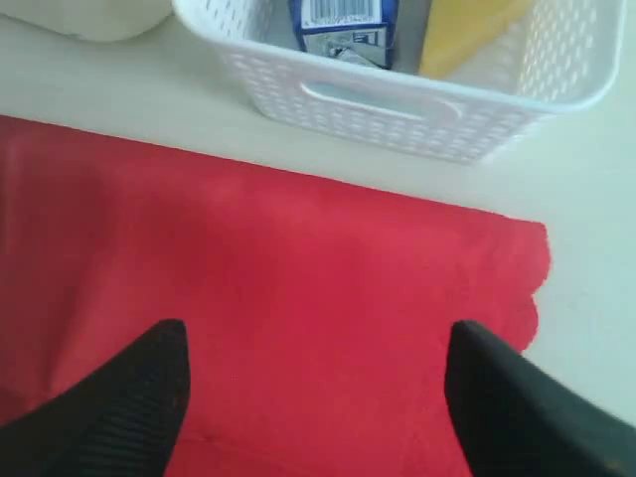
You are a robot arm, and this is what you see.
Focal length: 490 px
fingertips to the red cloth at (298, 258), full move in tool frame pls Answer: left by 0.3 inches, down by 1.0 inches and forward by 4.3 inches
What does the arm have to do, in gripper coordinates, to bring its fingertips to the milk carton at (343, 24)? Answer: right by 0.4 inches, up by 3.1 inches and forward by 4.7 inches
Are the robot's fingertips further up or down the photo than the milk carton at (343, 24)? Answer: down
